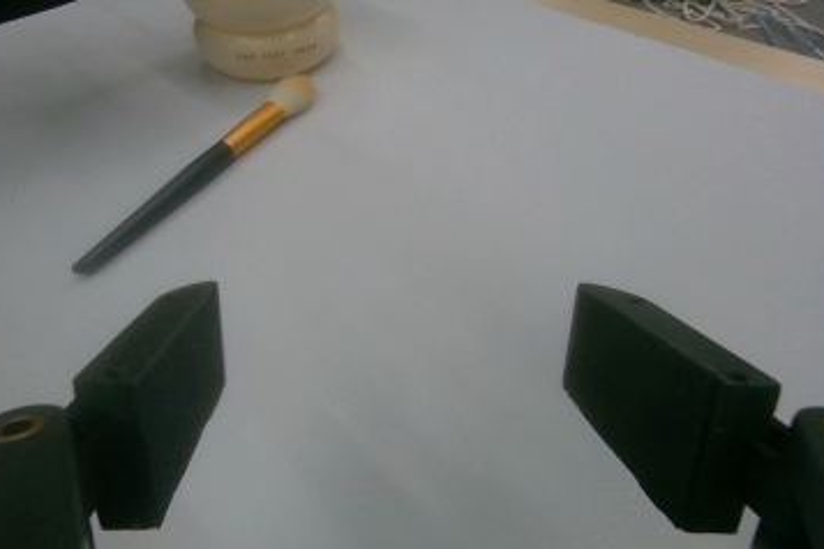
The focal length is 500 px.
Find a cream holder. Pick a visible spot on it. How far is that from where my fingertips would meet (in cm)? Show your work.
Where the fingertips would meet: pixel (387, 306), depth ≈ 11.2 cm
Cream holder: pixel (264, 40), depth ≈ 31.7 cm
Ahead = object depth − fingertip depth = 31.7 − 11.2 = 20.5 cm
Right of the fingertips ≈ -6.2 cm
Down from the fingertips ≈ -15.7 cm
Distance = √(ahead² + right² + down²) = √(20.5² + (-6.2)² + (-15.7)²) = 26.6 cm
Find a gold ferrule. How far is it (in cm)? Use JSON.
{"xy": [261, 121], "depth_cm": 29.2}
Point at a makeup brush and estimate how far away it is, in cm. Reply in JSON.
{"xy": [291, 98], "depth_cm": 30.3}
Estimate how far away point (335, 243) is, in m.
0.239
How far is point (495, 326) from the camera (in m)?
0.203
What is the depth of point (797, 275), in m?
0.209
